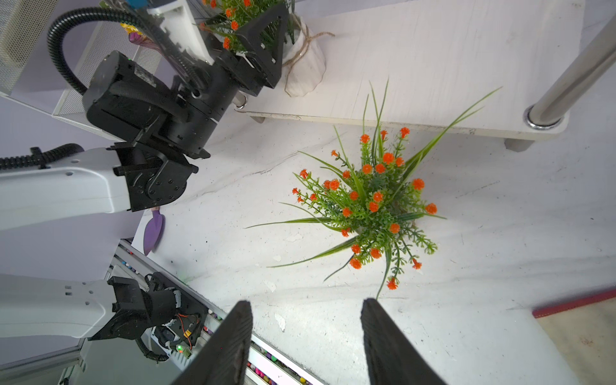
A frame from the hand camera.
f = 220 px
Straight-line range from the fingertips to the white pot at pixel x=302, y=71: 0.350 m.
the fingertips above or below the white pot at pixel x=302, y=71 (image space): Below.
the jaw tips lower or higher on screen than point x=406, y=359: Higher.
